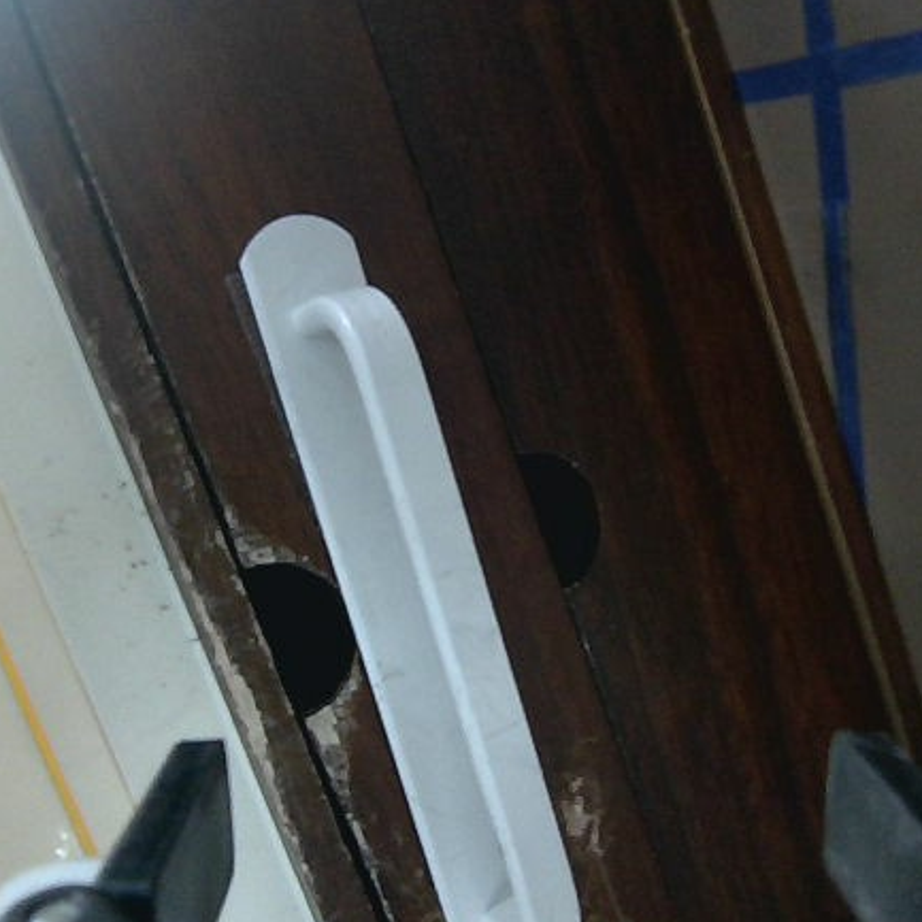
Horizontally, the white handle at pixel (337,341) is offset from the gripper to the left.
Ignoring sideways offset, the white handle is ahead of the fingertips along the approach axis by 9 centimetres.
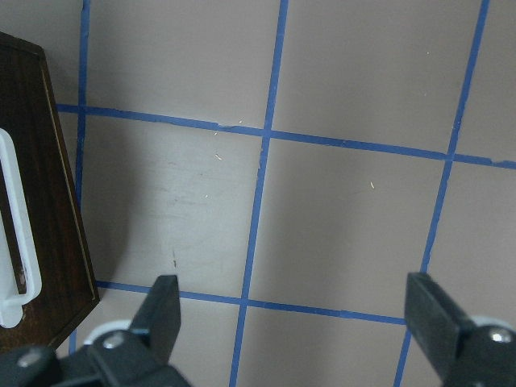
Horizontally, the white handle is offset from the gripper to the left.
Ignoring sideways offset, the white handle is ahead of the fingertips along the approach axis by 16 centimetres.
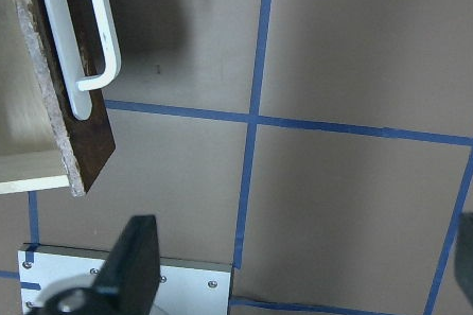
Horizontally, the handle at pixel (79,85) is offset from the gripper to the left.
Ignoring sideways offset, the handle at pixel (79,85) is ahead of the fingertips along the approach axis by 17 centimetres.
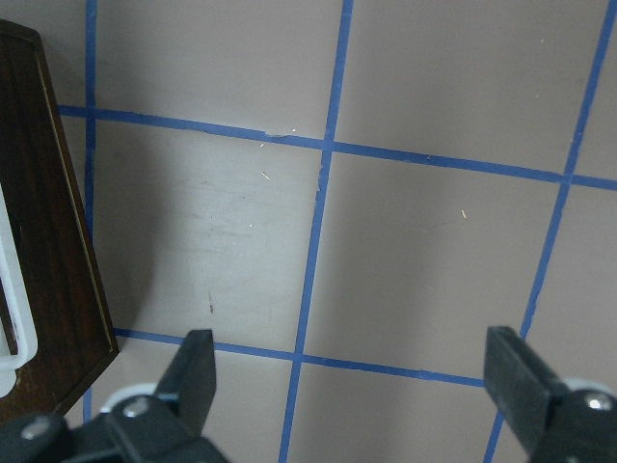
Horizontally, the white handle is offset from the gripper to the left.
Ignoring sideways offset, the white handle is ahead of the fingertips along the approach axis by 15 centimetres.
